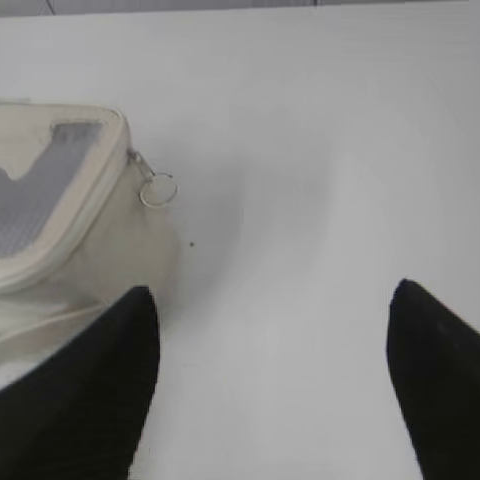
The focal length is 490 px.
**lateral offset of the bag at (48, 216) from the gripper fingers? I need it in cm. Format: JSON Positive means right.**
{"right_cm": -12.7}

